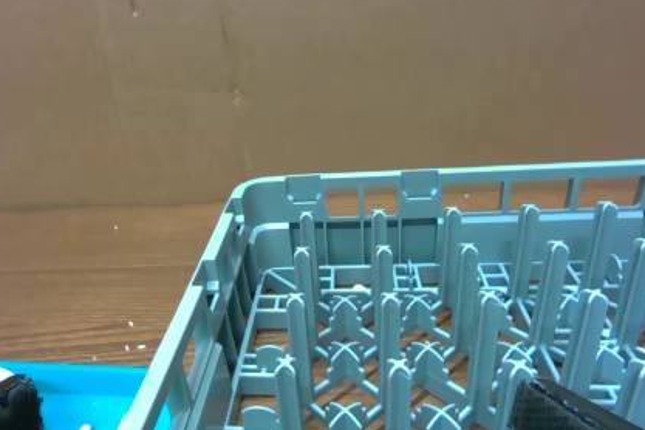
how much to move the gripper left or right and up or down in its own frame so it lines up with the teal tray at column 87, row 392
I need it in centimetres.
13.6 to the left, then 18.7 down
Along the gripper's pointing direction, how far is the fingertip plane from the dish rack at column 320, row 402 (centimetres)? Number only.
17.1
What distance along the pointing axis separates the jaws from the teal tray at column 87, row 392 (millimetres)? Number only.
200
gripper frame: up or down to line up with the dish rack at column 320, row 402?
down
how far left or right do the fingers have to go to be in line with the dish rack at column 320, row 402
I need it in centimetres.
2.7 to the right
